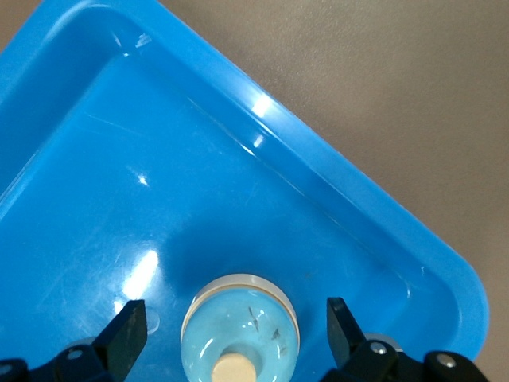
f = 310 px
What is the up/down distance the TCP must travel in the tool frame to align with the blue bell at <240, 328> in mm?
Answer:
I'd say 3mm down.
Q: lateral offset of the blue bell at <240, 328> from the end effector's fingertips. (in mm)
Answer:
That's 3mm to the right.
